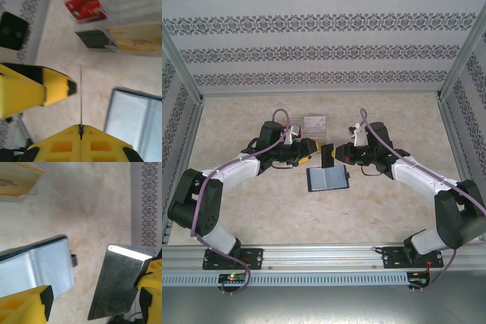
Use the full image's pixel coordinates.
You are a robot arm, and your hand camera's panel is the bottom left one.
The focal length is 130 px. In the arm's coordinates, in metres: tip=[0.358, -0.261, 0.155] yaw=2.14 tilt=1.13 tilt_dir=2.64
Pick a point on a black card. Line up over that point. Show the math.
Black card: pixel (120, 283)
Going straight down, the gripper lands at: (1, 272)
Error right in the image ~ 0.040 m
Error up in the image ~ -0.003 m
Image right, in the arm's axes = (cos(yaw), sin(yaw)) = (cos(2.14), sin(2.14)) = (-0.539, 0.842)
Image up, in the arm's axes = (-sin(yaw), cos(yaw)) = (-0.842, -0.539)
Move = error right * image right + error up * image up = 0.040 * (-0.539, 0.842) + (-0.003) * (-0.842, -0.539) = (-0.019, 0.035) m
Goal = tip + move = (0.358, -0.261) + (-0.019, 0.035) = (0.339, -0.226) m
Length of the move = sqrt((-0.019)**2 + 0.035**2) = 0.040 m
Lined up before the move (within 0.02 m)? 0.040 >= 0.02, so no
